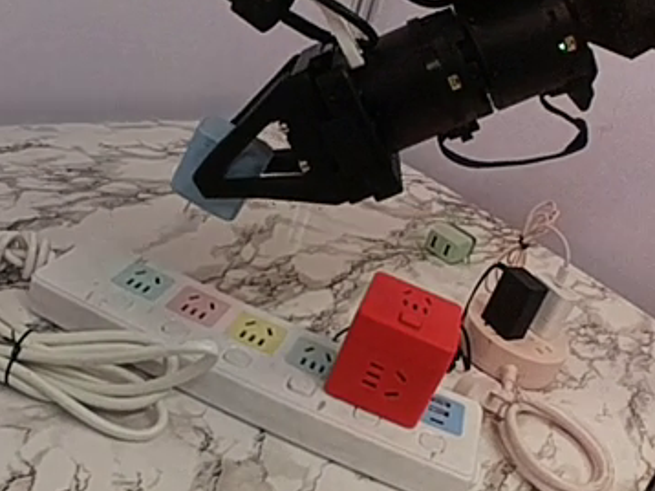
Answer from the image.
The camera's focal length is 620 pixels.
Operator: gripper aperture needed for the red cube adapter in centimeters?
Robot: 5.8cm.
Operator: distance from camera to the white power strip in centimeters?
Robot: 36.2cm.
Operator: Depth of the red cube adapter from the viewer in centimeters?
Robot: 32.3cm.
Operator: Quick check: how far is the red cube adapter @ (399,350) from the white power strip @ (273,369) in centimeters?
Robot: 7.9cm.
